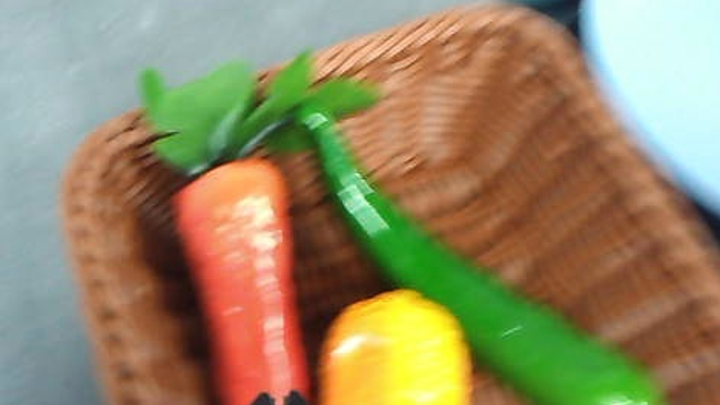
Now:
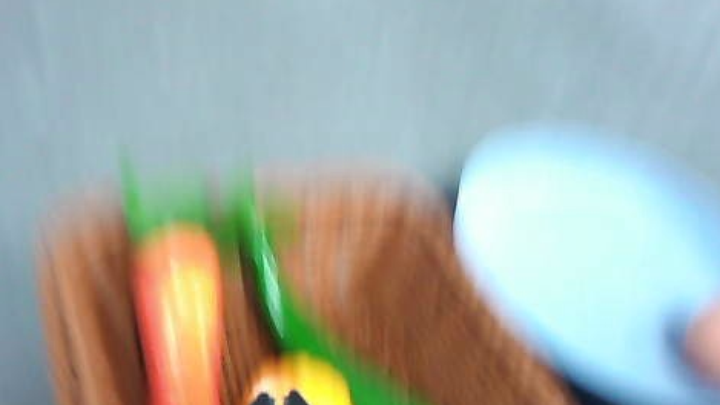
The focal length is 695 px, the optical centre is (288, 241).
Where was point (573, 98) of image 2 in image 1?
out of view
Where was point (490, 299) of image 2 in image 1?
[636, 187]
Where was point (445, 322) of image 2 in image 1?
[576, 211]
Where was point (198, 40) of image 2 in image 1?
out of view
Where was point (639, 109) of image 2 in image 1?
out of view
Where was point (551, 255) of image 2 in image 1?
[714, 63]
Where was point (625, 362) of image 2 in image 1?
out of view
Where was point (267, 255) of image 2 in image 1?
[340, 166]
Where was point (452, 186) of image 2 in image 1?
out of view
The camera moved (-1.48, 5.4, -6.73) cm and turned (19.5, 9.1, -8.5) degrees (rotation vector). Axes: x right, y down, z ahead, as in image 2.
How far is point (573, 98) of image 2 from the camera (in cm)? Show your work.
Same point in image 1: out of view, so can't triangulate
Depth ≈ 57.8 cm
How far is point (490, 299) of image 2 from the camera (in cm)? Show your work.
Same point in image 1: (636, 187)
Lens distortion: small
Without the rotation = (636, 187) rotated by (-19.5, -9.1, 8.5) degrees = (505, 467)
Disparity in y = 467 − 299 = 168 px
Pixels from centre = 467 − 241 = 226 px
Depth = (focal length × move down − pixels from centre × move ahead) / disparity = (695 × 5.4 − 226 × (-6.73)) / 168 = (3753 − (-1520.98)) / 168 = 5273.98 / 168 = 31.4 cm
